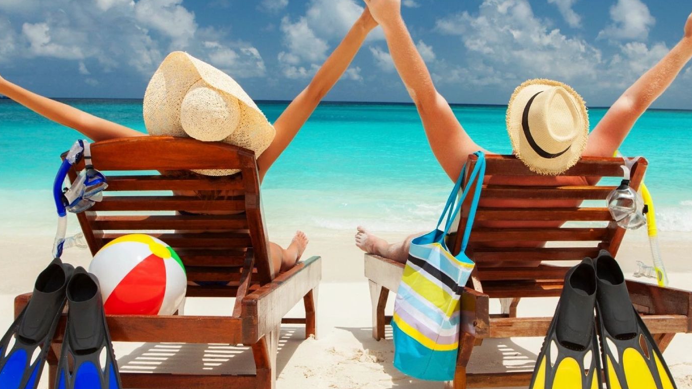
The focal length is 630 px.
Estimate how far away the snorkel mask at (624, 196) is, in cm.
295.3
